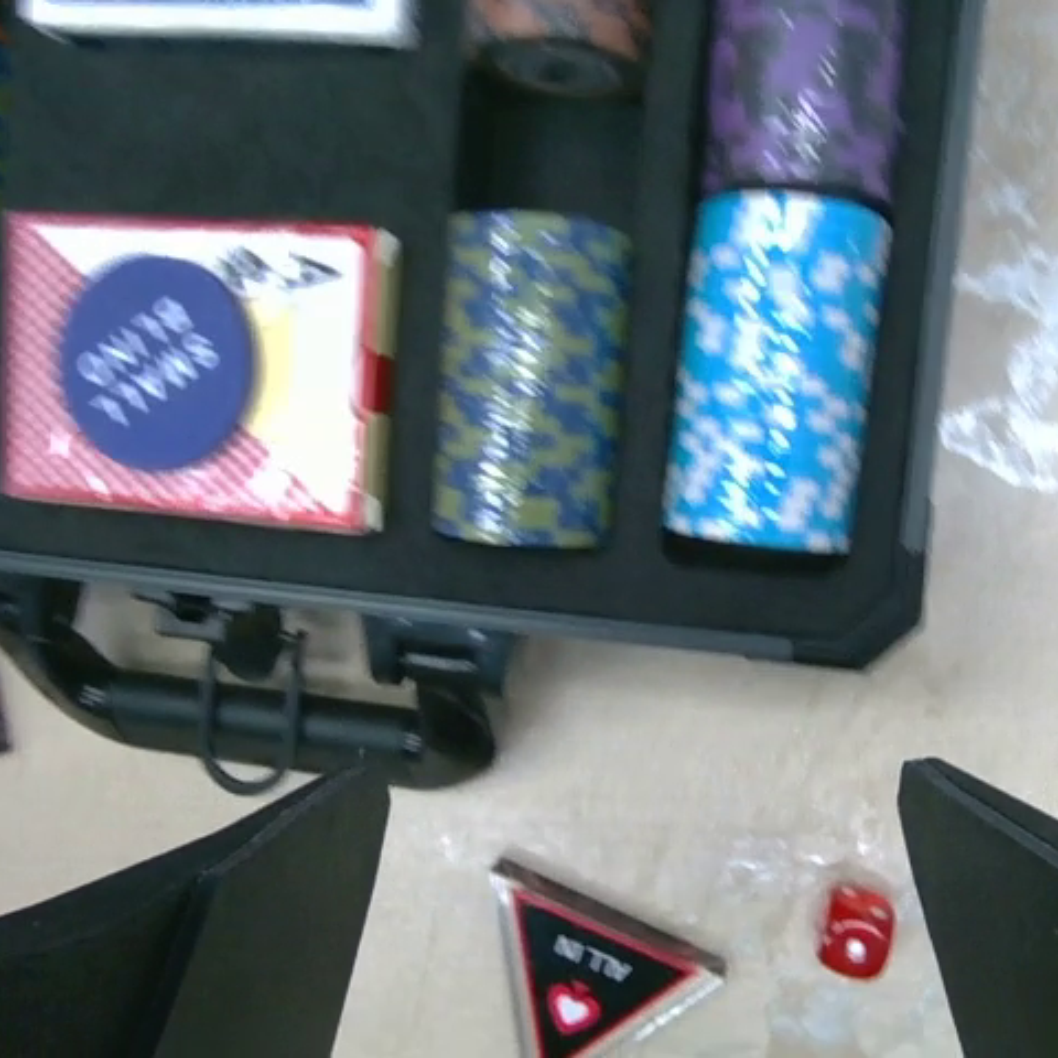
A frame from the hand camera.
[request] Checking: how far is the red die near (x=858, y=920) from my camera right now in meters?
[reply] about 0.246 metres
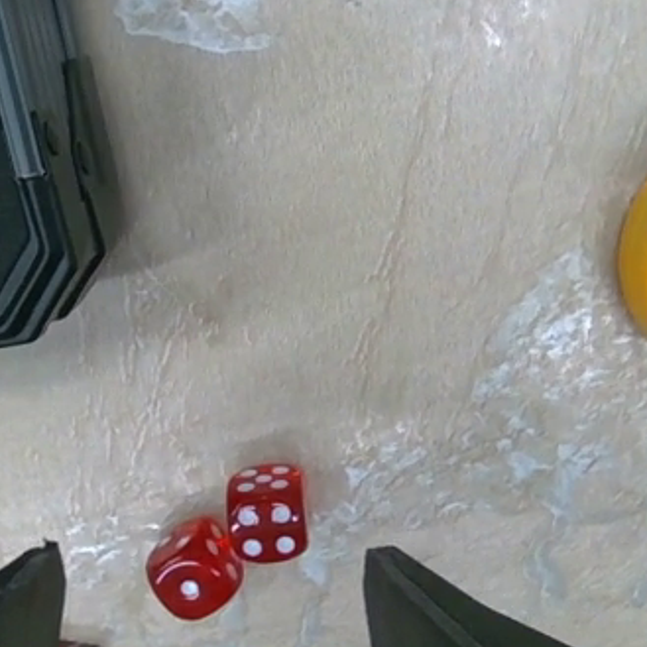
[request] Checking: how far is the red die near (x=266, y=488) from my camera right now in meters?
[reply] about 0.195 metres
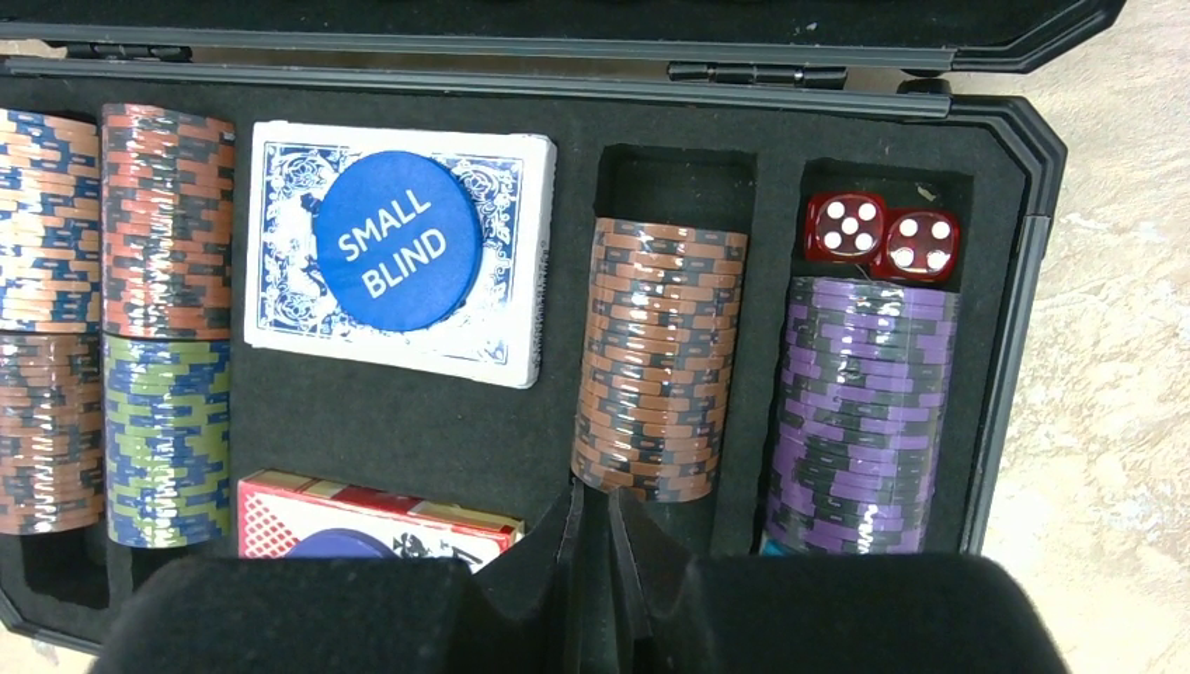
[request] Checking: how far is the red die near (x=845, y=214) from my camera right now in meters?
[reply] about 0.154 metres
